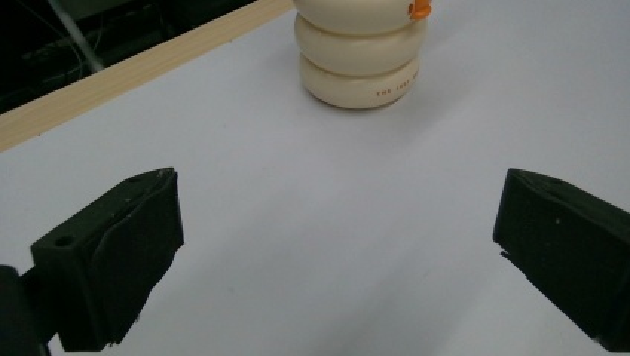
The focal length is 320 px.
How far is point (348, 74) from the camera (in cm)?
24.0
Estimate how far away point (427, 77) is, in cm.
29.3
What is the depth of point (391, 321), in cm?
16.8
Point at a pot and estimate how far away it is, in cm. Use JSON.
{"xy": [360, 61], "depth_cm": 22.7}
